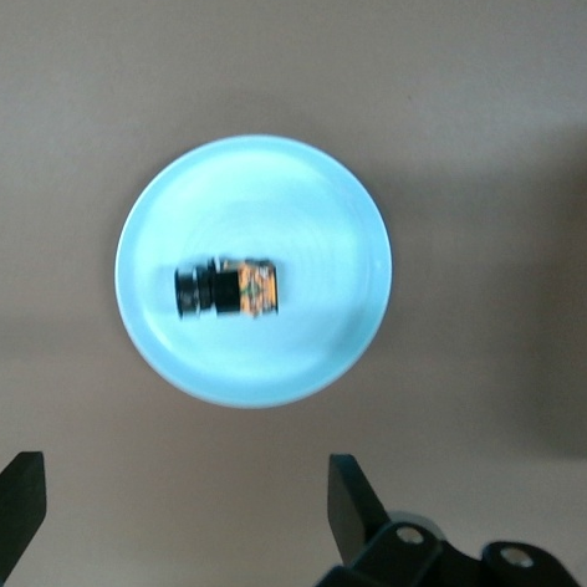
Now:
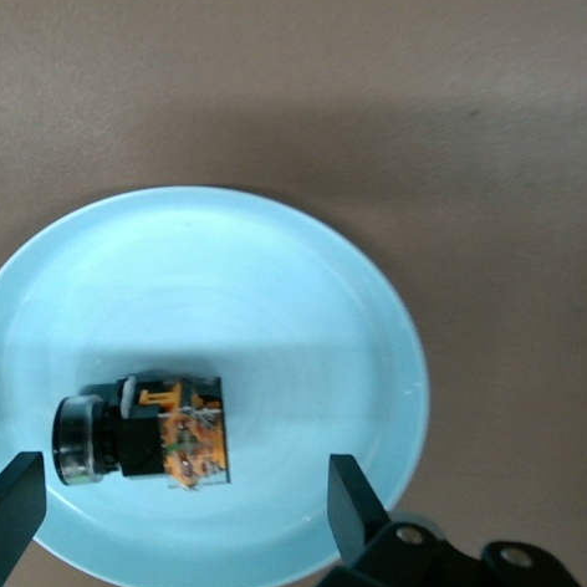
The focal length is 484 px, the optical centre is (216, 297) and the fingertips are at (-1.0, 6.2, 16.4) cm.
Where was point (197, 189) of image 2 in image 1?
[251, 138]
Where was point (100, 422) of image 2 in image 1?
[201, 276]
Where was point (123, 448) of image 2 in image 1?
[216, 291]
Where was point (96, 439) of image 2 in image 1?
[200, 288]
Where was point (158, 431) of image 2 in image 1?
[237, 280]
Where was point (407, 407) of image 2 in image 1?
[379, 278]
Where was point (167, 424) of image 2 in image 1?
[242, 275]
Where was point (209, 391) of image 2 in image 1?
[264, 262]
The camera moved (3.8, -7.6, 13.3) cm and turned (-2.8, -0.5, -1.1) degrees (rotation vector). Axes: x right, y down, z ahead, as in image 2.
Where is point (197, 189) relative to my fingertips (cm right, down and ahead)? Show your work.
In image 1: (251, 138)
Lens distortion: small
With the camera's turn undone = (251, 138) rotated by (2.8, 0.5, 1.1) degrees = (259, 112)
Parallax in y = 112 - 189 = -77 px
Pixels from centre = 112 - 297 = -185 px
Depth = (focal length · move down - pixels from centre · move ahead) / parallax = (484 · (-7.6) - (-185) · 13.3) / (-77) = (-3678.4 - (-2460.5)) / (-77) = -1217.9 / (-77) = 15.8 cm
Right of the camera = (x - centre x) · depth / focal length = (197 - 216) · 15.8 / 484 = -0.6 cm
Down from the camera = (y - centre y) · depth / focal length = (189 - 297) · 15.8 / 484 = -3.5 cm
Offset = (right, down, depth) - fingertips = (-0.6, -3.5, 15.8) - (-1.0, 6.2, 16.4) = (0.4, -9.7, -0.6) cm
Between the fingers? no
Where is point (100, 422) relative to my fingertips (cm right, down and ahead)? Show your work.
In image 1: (201, 276)
Lens distortion: small
With the camera's turn undone = (201, 276) rotated by (2.8, 0.5, 1.1) degrees = (206, 252)
Parallax in y = 252 - 422 = -170 px
Pixels from centre = 252 - 297 = -45 px
Depth = (focal length · move down - pixels from centre · move ahead) / parallax = (484 · (-7.6) - (-45) · 13.3) / (-170) = (-3678.4 - (-598.5)) / (-170) = -3079.9 / (-170) = 18.1 cm
Right of the camera = (x - centre x) · depth / focal length = (100 - 216) · 18.1 / 484 = -4.3 cm
Down from the camera = (y - centre y) · depth / focal length = (422 - 297) · 18.1 / 484 = 4.7 cm
Offset = (right, down, depth) - fingertips = (-4.3, 4.7, 18.1) - (-1.0, 6.2, 16.4) = (-3.3, -1.5, 1.7) cm
Between the fingers? no
